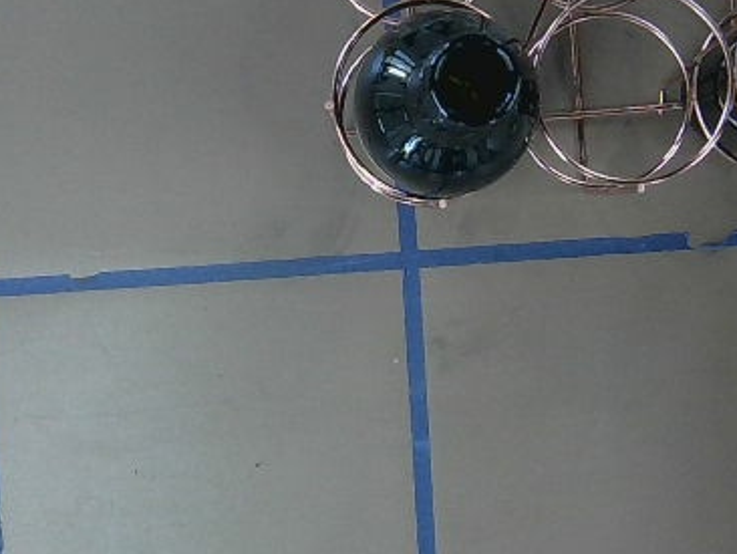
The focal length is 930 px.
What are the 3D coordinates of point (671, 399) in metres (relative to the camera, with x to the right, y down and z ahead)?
(0.169, 0.069, 0.520)

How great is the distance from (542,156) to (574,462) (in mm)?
173

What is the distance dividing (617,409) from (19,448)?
338 millimetres

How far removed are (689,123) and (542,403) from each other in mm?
175

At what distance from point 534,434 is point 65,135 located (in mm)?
311

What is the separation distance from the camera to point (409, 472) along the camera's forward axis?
1.727ft

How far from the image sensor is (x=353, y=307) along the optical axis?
522 mm

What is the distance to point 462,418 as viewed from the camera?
52.4cm

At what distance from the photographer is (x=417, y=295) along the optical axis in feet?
1.707

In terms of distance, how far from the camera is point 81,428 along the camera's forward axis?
1.740 ft

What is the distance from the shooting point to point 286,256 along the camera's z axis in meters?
0.521

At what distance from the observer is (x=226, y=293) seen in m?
0.523

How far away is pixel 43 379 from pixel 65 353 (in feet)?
0.065

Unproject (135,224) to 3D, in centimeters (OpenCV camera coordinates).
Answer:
(-13.0, -2.9, 52.2)

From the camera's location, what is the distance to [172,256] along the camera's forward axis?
20.59 inches

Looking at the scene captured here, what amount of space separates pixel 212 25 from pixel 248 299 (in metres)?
0.153

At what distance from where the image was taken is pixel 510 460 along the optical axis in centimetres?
52.4

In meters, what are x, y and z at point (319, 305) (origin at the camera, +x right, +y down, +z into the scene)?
(-0.028, 0.016, 0.522)
